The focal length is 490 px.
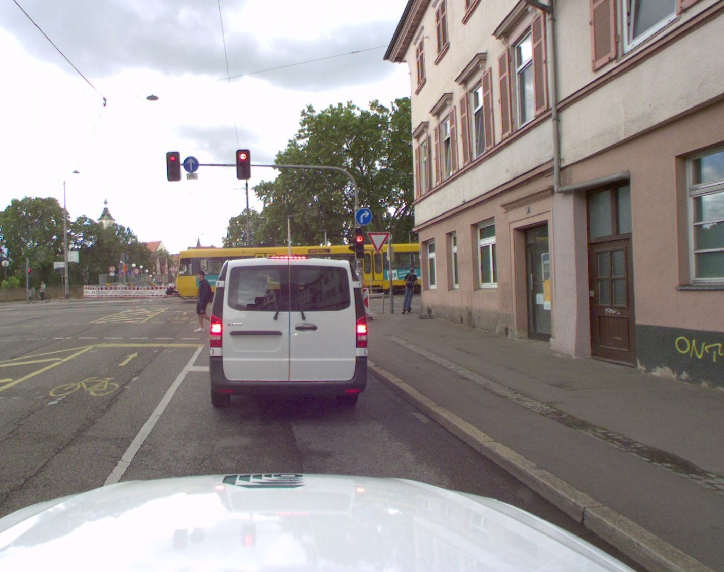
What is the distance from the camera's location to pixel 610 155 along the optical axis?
30.1ft

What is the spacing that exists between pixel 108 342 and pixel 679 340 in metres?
11.4

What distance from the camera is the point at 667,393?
7.21 metres

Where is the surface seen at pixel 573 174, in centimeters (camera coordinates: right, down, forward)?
(366, -200, 1006)

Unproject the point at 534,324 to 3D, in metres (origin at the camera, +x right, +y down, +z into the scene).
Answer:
(3.66, 0.86, 12.16)

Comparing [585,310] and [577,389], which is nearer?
[577,389]

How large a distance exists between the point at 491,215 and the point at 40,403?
11.3 meters

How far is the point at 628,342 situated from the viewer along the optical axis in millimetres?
9287

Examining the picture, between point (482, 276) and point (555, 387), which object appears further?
point (482, 276)

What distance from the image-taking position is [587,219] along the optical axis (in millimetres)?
10087

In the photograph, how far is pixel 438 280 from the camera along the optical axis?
18.1m

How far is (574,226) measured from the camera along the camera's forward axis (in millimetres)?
10068

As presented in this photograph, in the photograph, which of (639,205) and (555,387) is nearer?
(555,387)

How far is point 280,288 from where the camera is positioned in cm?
548

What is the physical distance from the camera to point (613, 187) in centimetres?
944

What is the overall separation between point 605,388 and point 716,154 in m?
3.34

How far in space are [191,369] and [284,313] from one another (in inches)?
150

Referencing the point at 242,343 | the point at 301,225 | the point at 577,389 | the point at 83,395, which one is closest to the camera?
the point at 242,343

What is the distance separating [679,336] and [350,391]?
4980mm

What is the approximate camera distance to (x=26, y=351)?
9.63 metres

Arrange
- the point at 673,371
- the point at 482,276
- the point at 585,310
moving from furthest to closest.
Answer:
the point at 482,276, the point at 585,310, the point at 673,371

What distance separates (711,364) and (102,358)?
984cm

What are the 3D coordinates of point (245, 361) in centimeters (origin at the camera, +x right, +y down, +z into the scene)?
(-134, 84, 538)
